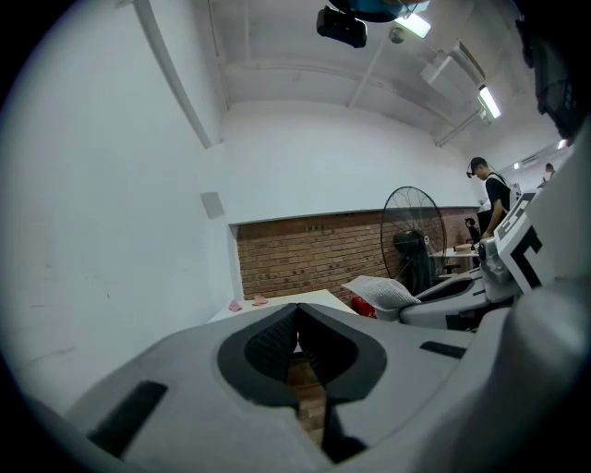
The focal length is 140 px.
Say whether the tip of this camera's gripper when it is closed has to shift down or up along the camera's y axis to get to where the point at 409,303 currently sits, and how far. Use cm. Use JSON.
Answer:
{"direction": "down", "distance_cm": 2.5}

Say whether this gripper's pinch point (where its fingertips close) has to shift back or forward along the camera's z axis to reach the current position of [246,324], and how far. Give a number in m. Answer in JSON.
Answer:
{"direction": "back", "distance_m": 0.038}

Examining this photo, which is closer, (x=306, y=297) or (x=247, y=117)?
(x=306, y=297)

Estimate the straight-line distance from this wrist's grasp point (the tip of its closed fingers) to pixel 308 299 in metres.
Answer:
0.908

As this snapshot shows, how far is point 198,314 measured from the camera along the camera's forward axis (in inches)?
27.25

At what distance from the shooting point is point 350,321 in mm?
73

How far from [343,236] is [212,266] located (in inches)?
50.31

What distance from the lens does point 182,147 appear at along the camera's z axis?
70.1 cm

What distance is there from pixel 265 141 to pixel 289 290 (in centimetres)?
156.2

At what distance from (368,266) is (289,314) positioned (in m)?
1.577

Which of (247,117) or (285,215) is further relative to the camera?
(247,117)

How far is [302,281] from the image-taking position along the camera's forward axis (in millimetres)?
1314

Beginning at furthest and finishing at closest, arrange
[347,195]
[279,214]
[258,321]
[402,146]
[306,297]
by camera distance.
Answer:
[402,146] > [347,195] > [279,214] > [306,297] > [258,321]

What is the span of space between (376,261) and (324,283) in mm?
654

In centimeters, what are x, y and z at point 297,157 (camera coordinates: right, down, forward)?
(0.7, -80.7, 132.8)

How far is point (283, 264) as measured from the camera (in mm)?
1319

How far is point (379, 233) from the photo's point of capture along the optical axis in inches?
59.25

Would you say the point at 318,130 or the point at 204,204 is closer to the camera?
the point at 204,204

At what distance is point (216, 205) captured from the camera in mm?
1050

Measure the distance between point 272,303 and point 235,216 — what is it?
79.5cm

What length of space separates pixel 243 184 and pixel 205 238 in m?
0.598

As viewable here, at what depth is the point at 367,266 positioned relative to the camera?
1419 mm

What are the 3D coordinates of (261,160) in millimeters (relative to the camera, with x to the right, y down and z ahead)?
(-353, -756, 1277)

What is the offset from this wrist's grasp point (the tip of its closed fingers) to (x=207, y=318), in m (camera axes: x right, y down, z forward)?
(-0.621, 0.513, 0.667)

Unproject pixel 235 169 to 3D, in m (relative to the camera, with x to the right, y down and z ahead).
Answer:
(-0.599, -0.649, 1.230)

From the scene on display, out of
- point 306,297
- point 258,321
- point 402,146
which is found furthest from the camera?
point 402,146

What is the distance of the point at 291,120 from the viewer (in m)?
1.416
